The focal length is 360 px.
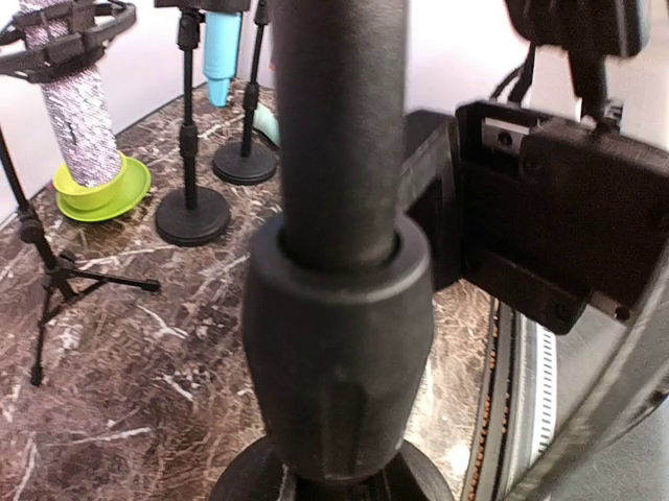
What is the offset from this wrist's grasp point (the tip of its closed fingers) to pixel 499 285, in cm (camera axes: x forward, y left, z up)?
(2.8, -6.1, 4.2)

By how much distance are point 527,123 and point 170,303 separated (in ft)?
1.279

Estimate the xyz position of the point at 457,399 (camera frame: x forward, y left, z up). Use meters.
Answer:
(0.378, -0.154, -0.173)

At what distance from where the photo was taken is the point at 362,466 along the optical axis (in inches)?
2.43

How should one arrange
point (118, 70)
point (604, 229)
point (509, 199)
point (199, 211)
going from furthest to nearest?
point (118, 70)
point (199, 211)
point (509, 199)
point (604, 229)

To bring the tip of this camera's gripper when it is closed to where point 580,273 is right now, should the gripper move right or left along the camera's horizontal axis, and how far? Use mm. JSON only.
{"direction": "right", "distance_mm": 77}

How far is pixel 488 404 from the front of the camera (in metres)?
0.382

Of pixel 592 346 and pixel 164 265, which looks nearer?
pixel 164 265

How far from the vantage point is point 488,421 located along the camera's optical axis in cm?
36.6

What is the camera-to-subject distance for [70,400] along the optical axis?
281 millimetres

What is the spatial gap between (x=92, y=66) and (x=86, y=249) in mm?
327

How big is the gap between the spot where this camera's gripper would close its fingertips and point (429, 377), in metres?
0.335

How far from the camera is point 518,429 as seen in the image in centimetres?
35.9

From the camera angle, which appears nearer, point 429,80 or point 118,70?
point 118,70

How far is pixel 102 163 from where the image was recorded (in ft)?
0.657

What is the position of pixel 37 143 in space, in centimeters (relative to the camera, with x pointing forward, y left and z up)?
(42.5, 46.1, 17.3)

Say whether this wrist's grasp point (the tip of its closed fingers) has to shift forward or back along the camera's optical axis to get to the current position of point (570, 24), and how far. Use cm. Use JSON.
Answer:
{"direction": "back", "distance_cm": 3.3}

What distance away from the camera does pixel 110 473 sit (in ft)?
0.817

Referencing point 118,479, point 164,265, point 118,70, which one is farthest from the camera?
point 118,70

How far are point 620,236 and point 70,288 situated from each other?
0.447m

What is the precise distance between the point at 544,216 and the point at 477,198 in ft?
0.085

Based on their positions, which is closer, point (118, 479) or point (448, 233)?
point (448, 233)

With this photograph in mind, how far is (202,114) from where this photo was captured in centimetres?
66.7

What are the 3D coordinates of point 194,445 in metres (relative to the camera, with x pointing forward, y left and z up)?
(0.292, 0.125, -0.184)

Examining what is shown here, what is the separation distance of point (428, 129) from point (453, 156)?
1.4cm

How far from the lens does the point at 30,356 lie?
0.293 metres

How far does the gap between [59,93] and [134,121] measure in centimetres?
56.5
